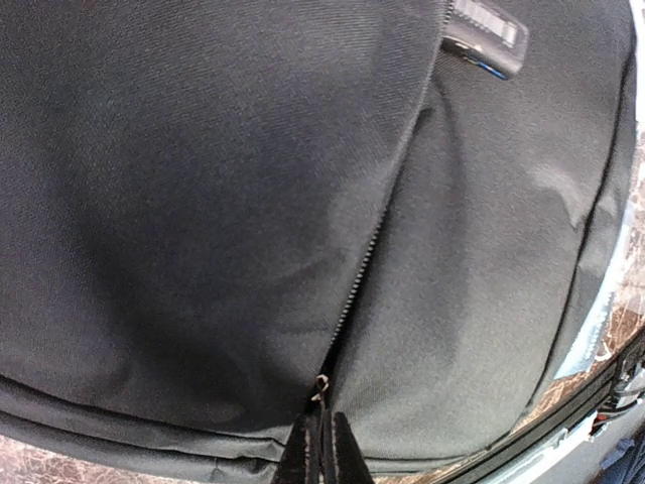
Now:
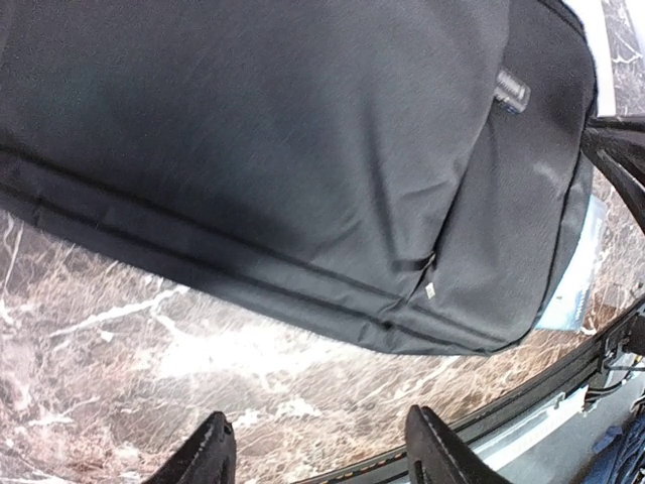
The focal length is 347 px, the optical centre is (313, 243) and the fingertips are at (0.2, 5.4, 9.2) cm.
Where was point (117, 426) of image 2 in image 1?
out of view
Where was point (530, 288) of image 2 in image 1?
[514, 383]
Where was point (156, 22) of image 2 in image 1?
out of view
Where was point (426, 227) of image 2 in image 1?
[304, 342]
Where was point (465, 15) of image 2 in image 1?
out of view
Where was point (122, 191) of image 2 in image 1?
out of view
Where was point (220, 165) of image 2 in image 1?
out of view
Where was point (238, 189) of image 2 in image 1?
out of view
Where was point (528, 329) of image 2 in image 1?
[507, 431]
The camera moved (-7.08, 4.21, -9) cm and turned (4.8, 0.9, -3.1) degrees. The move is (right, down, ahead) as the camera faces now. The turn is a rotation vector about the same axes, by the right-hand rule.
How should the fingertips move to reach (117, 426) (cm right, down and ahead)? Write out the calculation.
In image 1: out of view, so can't triangulate
Depth ≈ 20.8 cm
Right of the camera ≈ -14.9 cm
Down from the camera ≈ 13.8 cm
Offset = (right, down, depth) - fingertips = (-14.9, 13.8, 20.8) - (0.2, 5.4, 9.2) = (-15.1, 8.4, 11.6) cm
Between the fingers? no
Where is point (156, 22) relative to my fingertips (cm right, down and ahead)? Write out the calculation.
In image 1: out of view, so can't triangulate
Depth ≈ 12.4 cm
Right of the camera ≈ -7.1 cm
Down from the camera ≈ -10.0 cm
Offset = (right, down, depth) - fingertips = (-7.1, -10.0, 12.4) - (0.2, 5.4, 9.2) = (-7.3, -15.4, 3.2) cm
Between the fingers? no
